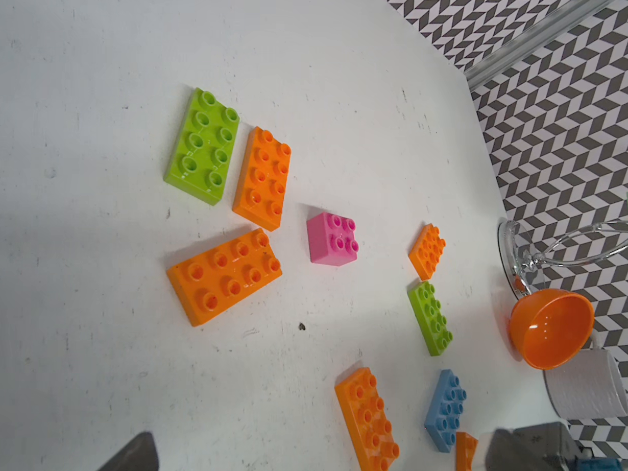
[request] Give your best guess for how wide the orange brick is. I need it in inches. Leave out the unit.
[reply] 1.3
